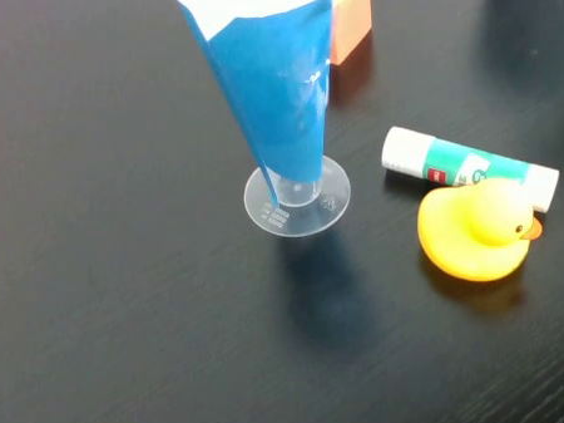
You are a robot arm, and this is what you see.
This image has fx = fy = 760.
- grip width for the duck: 53 mm
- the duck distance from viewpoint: 325 mm
